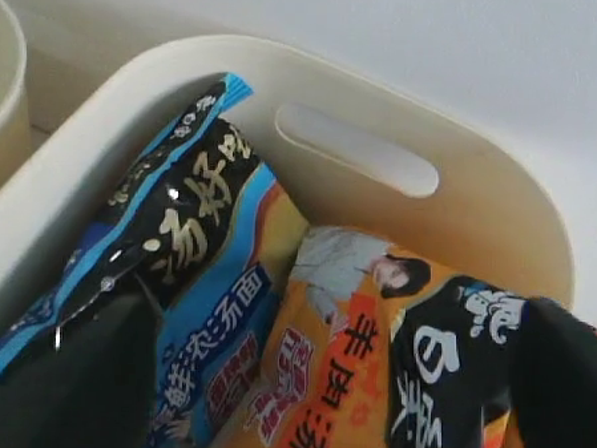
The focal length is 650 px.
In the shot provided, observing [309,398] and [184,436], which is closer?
[309,398]

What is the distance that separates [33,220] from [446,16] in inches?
5.83

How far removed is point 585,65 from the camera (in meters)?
0.208

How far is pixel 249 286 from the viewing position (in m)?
0.266

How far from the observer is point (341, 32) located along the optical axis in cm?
24.3

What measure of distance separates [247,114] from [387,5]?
7.7 centimetres

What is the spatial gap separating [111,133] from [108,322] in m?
0.133

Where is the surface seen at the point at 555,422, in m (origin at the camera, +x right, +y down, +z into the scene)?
(0.039, 0.030, 0.101)

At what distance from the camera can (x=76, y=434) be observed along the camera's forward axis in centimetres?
9.1

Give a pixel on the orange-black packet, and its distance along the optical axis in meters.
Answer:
[350,380], 0.219 meters

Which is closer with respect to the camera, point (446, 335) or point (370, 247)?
point (446, 335)

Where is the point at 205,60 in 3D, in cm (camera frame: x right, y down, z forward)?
(-3.5, -6.2, 24.6)

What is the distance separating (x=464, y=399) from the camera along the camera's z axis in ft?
0.615

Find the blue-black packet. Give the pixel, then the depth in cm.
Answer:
(196, 235), 23.9 cm

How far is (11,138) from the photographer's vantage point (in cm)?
22.5

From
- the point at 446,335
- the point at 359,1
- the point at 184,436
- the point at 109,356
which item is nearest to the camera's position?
the point at 109,356

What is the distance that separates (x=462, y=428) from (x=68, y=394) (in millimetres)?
129

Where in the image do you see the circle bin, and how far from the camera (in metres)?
(480,146), 0.241 metres

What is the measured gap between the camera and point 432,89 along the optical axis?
0.806ft

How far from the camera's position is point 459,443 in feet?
0.612
